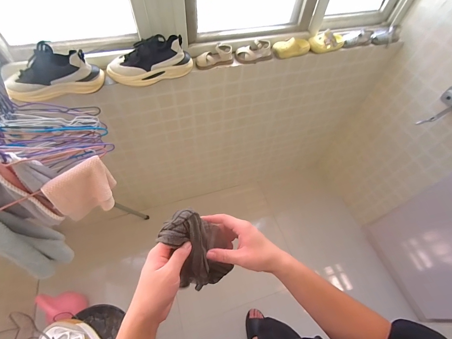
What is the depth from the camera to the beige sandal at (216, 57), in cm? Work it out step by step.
Edge pixels: (195, 60), (232, 51)
Real size across the line of sight ≈ 15.7 cm
Size in pixels = √((232 − 195)² + (60 − 51)²) = 38 px
Focal length ≈ 230 px
Depth = focal length × real size ÷ size in pixels = 230 × 15.7 ÷ 38 = 95.0 cm
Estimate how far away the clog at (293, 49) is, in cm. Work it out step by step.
Edge pixels: (272, 51), (309, 44)
Real size across the line of sight ≈ 16.6 cm
Size in pixels = √((309 − 272)² + (51 − 44)²) = 38 px
Depth = focal length × real size ÷ size in pixels = 230 × 16.6 ÷ 38 = 100.5 cm
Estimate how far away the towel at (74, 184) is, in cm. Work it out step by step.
Edge pixels: (55, 208), (112, 175)
Real size across the line of sight ≈ 21.0 cm
Size in pixels = √((112 − 55)² + (208 − 175)²) = 66 px
Depth = focal length × real size ÷ size in pixels = 230 × 21.0 ÷ 66 = 73.2 cm
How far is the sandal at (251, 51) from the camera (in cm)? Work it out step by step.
Edge pixels: (234, 57), (271, 48)
Real size across the line of sight ≈ 15.9 cm
Size in pixels = √((271 − 234)² + (57 − 48)²) = 38 px
Depth = focal length × real size ÷ size in pixels = 230 × 15.9 ÷ 38 = 96.2 cm
